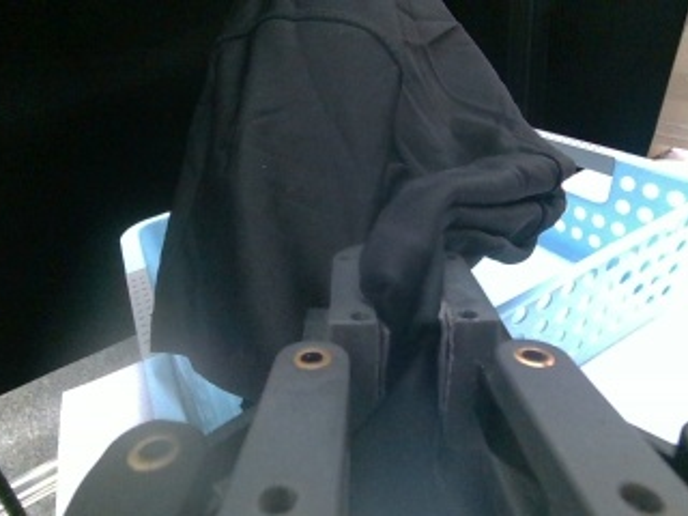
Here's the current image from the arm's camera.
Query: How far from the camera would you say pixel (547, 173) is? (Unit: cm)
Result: Its depth is about 13.8 cm.
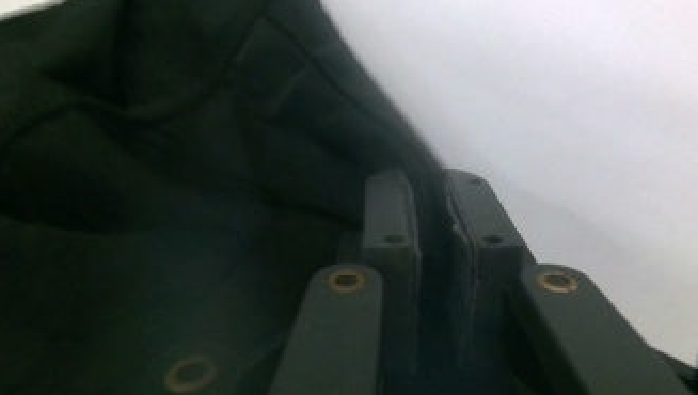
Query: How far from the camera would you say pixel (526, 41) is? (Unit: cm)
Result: Its depth is about 16.2 cm.
